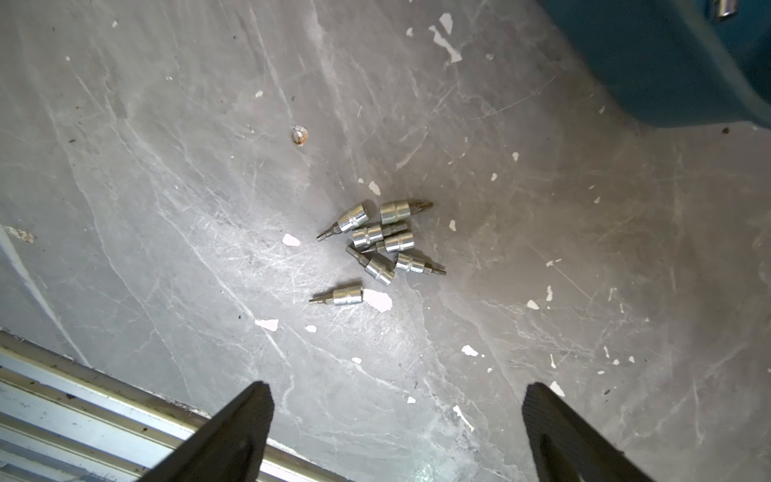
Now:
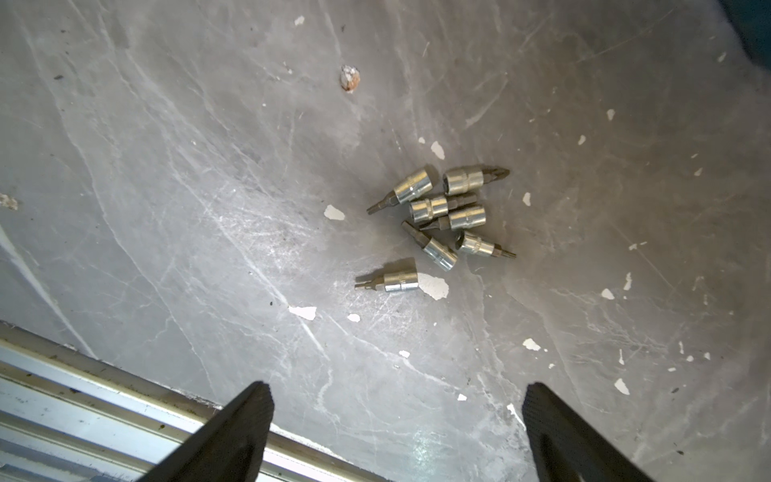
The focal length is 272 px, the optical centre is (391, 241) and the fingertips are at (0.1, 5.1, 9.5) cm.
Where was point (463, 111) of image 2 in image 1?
[393, 157]
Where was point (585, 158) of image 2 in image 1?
[498, 191]
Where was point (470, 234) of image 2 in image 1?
[403, 255]
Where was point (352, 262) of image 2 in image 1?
[307, 281]
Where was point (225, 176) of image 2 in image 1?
[201, 213]
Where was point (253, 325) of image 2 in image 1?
[225, 336]
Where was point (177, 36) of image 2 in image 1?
[164, 108]
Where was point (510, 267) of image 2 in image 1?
[443, 282]
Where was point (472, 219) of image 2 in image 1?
[402, 243]
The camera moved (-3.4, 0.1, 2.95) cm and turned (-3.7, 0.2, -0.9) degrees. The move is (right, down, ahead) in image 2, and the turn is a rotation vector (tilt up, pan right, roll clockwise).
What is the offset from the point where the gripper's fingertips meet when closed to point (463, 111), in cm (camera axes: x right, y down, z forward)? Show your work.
Same point in image 1: (393, 157)
Lens distortion: small
Corrected for the turn = (393, 157) rotated by (3.7, -0.2, 0.9) degrees = (394, 137)
Parallax in x = 394 - 463 = -69 px
Pixels from centre = 394 - 391 = 3 px
Depth = (focal length * move right - pixels from centre * move ahead) / parallax = (272 * (-3.4) - 3 * 2.95) / (-69) = (-924.8 - 8.85) / (-69) = -933.65 / (-69) = 13.5 cm
Right of the camera: about 3.5 cm
Down from the camera: about -6.0 cm
Offset = (right, down, depth) - fingertips = (3.5, -6.0, 13.5) - (0.1, 5.1, 9.5) = (3.4, -11.1, 4.0) cm
Between the fingers? no
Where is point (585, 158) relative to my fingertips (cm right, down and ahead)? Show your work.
Same point in image 1: (498, 191)
Lens distortion: small
Corrected for the turn = (498, 191) rotated by (3.7, -0.2, 0.9) degrees = (499, 174)
Parallax in x = 499 - 585 = -86 px
Pixels from centre = 499 - 391 = 108 px
Depth = (focal length * move right - pixels from centre * move ahead) / parallax = (272 * (-3.4) - 108 * 2.95) / (-86) = (-924.8 - 318.6) / (-86) = -1243.4 / (-86) = 14.5 cm
Right of the camera: about 10.3 cm
Down from the camera: about -4.1 cm
Offset = (right, down, depth) - fingertips = (10.3, -4.1, 14.5) - (0.1, 5.1, 9.5) = (10.2, -9.2, 5.0) cm
Between the fingers? no
